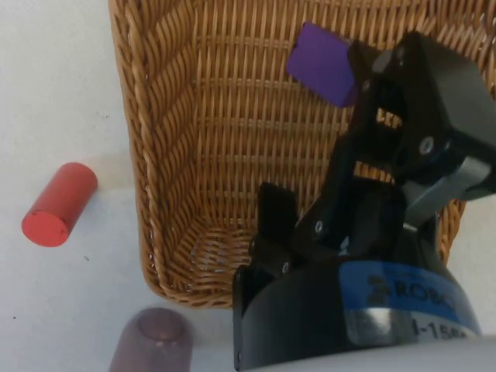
[INFO] depth at the cup (centimetres): 40
[INFO] front-most of the purple block, the red cylinder: purple block
[INFO] the red cylinder maximum length (centimetres): 7
[INFO] width of the red cylinder in scene (centimetres): 3
[INFO] the weave at [232, 139] distance from the purple block at [320, 63] (centimetres): 8
